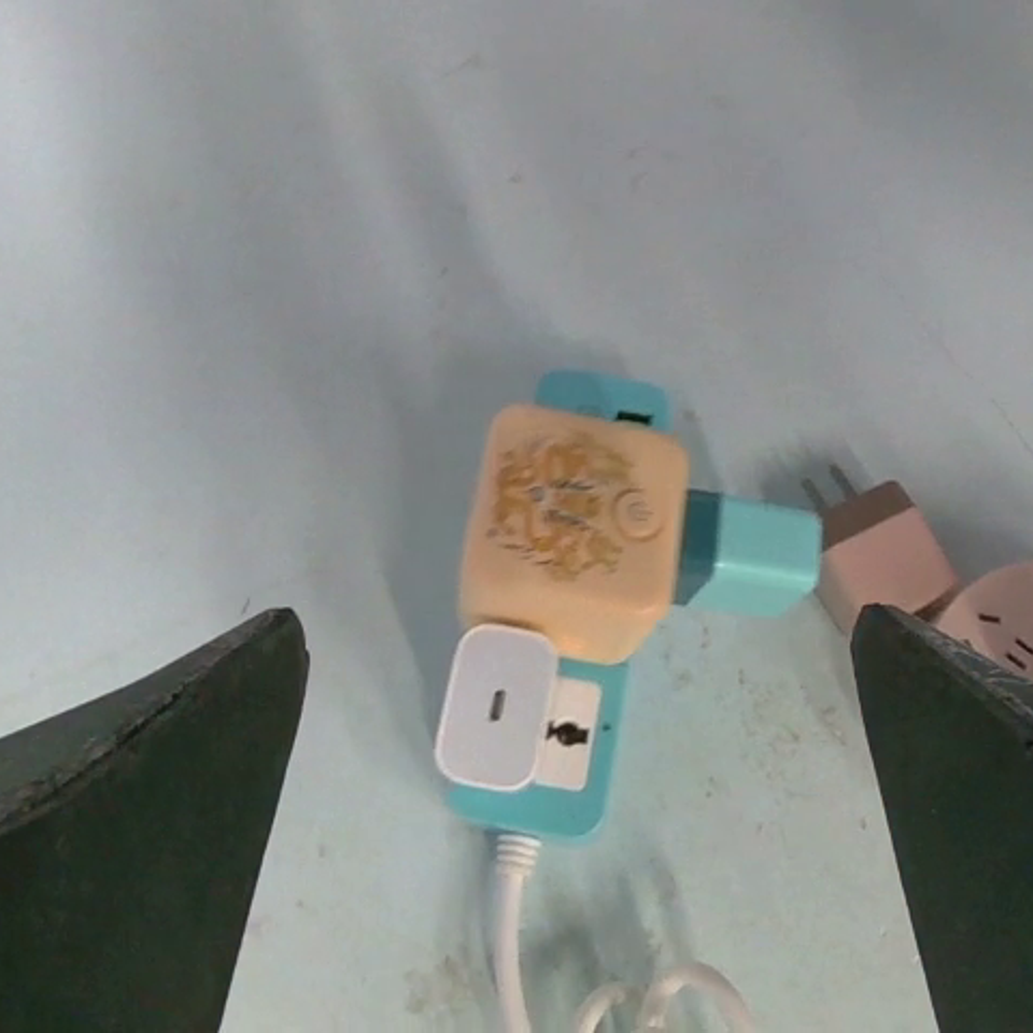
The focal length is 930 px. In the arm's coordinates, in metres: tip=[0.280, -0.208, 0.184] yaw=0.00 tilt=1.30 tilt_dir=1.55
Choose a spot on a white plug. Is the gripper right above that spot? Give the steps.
White plug: pixel (502, 676)
Where the gripper would land: (561, 770)
Error right in the image: about -0.017 m
Error up in the image: about 0.017 m
Image right, in the arm's axes = (cos(yaw), sin(yaw)) = (cos(0.00), sin(0.00)) = (1.000, 0.000)
Image up, in the arm's axes = (-sin(yaw), cos(yaw)) = (0.000, 1.000)
Move = error right * image right + error up * image up = -0.017 * (1.000, 0.000) + 0.017 * (0.000, 1.000) = (-0.017, 0.017) m
Target = tip + move = (0.280, -0.208) + (-0.017, 0.017) = (0.263, -0.191) m
Length of the move = sqrt((-0.017)^2 + 0.017^2) = 0.024 m
Lined up (within 0.02 m)? 0.024 >= 0.02, so no
